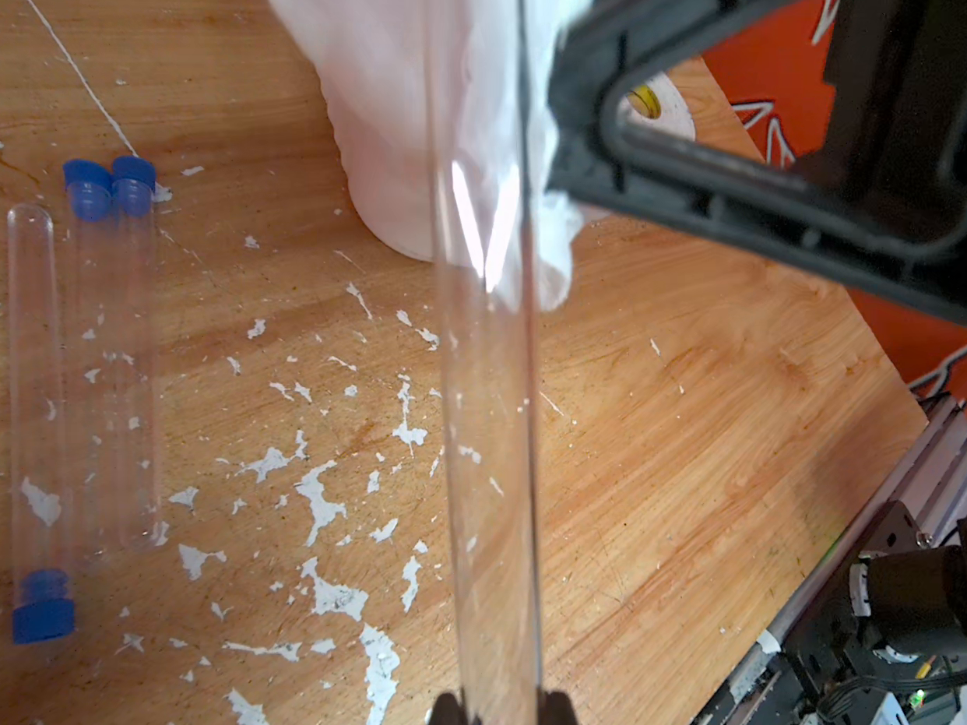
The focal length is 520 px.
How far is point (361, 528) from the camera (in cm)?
23.8
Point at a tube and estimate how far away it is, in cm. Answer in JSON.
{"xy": [39, 464], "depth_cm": 19.3}
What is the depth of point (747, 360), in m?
0.416
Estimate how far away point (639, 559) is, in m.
0.303
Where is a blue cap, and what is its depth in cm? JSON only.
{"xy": [44, 613], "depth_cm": 17.4}
